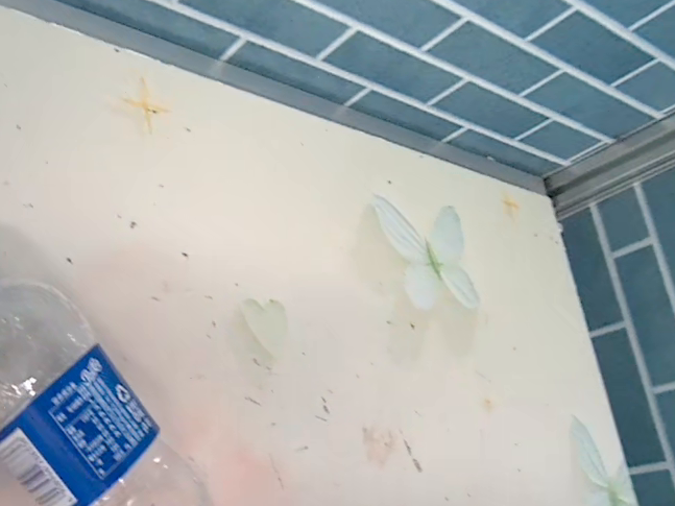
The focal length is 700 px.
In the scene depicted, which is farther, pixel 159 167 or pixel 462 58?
pixel 462 58

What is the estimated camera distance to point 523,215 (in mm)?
694

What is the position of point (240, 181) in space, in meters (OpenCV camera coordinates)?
(-0.063, -0.040, 0.437)

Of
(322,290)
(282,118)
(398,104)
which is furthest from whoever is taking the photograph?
(398,104)

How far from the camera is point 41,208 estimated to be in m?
0.323

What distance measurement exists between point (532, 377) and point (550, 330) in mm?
62

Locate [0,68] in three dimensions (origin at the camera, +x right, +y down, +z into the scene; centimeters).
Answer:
(-17.1, -8.9, 33.4)

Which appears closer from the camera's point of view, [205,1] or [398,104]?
[205,1]

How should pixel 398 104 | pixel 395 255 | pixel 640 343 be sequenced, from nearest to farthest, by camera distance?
pixel 395 255
pixel 398 104
pixel 640 343

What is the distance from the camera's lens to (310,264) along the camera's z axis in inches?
17.97

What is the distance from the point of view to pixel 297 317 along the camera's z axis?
43.0 cm

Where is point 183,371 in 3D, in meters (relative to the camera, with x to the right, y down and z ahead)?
(-0.081, 0.058, 0.351)

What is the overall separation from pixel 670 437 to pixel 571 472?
0.167m

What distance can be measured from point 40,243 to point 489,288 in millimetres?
387

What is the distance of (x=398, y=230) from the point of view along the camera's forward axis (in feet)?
1.782

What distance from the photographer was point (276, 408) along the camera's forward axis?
39.1 centimetres

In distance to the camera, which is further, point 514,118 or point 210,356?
point 514,118

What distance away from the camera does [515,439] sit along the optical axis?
1.822ft

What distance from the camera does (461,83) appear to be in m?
0.603

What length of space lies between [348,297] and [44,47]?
0.237 metres

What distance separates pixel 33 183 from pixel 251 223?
0.143 m

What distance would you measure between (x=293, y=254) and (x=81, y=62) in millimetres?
167

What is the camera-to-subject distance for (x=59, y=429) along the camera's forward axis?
234mm
